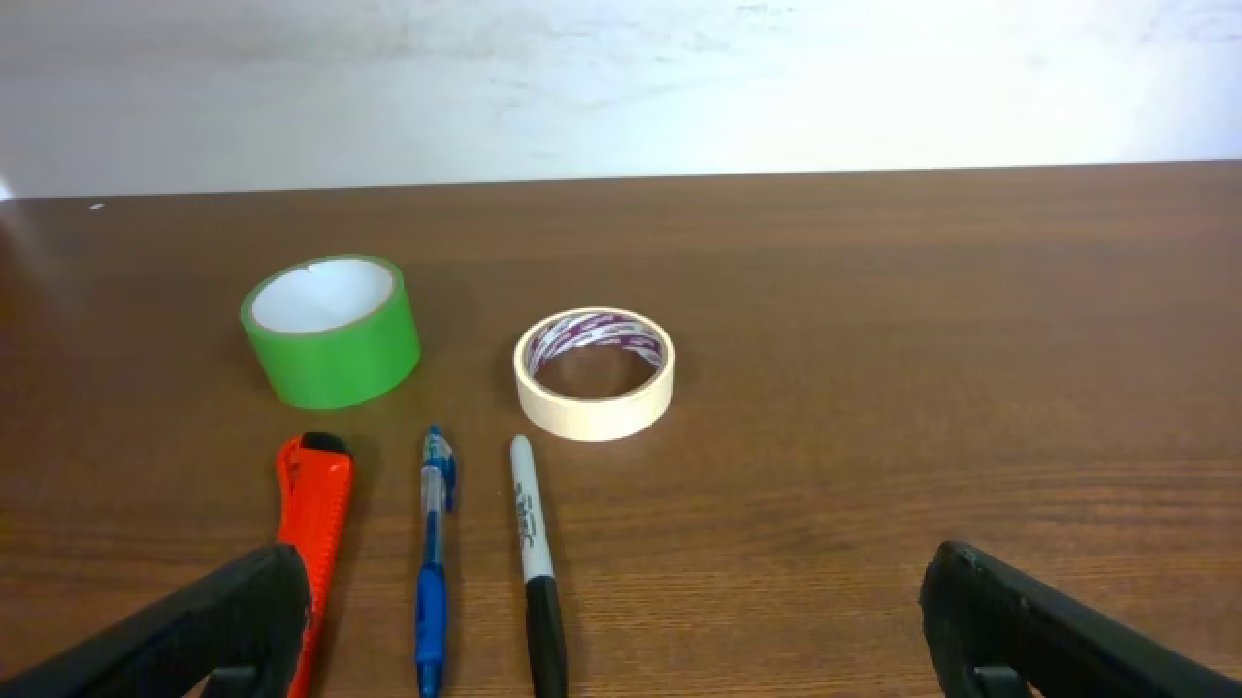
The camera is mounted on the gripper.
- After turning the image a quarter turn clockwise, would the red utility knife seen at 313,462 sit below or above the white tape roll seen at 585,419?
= above
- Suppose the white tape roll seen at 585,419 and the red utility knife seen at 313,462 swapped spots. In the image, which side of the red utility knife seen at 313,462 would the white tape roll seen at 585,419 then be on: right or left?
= left
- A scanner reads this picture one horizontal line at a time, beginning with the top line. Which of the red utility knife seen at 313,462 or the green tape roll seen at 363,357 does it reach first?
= the green tape roll
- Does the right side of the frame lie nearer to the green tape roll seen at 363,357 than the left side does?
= no
